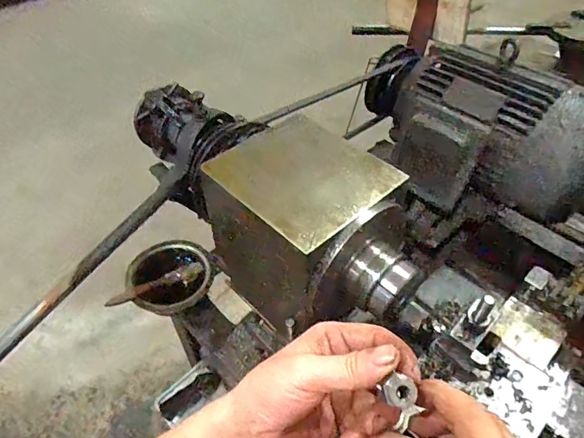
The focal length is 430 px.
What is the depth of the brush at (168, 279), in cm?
66.1
